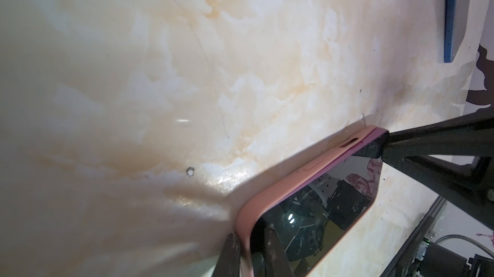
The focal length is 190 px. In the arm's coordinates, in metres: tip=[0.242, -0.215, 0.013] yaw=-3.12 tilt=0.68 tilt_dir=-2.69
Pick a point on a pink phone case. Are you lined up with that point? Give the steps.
Pink phone case: at (281, 186)
Going straight down, the gripper lands at: (248, 245)
Gap right in the image ~ 0.022 m
Gap up in the image ~ 0.023 m
Image right, in the arm's axes = (cos(yaw), sin(yaw)) = (cos(-3.12), sin(-3.12)) = (-1.000, -0.022)
Image up, in the arm's axes = (-sin(yaw), cos(yaw)) = (0.022, -1.000)
Move = gap right * image right + gap up * image up = 0.022 * (-1.000, -0.022) + 0.023 * (0.022, -1.000) = (-0.021, -0.023) m
Target = tip + move = (0.242, -0.215) + (-0.021, -0.023) = (0.221, -0.238) m
Distance to move = sqrt((-0.021)**2 + (-0.023)**2) = 0.031 m
Lined up (within 0.02 m)? 0.031 >= 0.02, so no
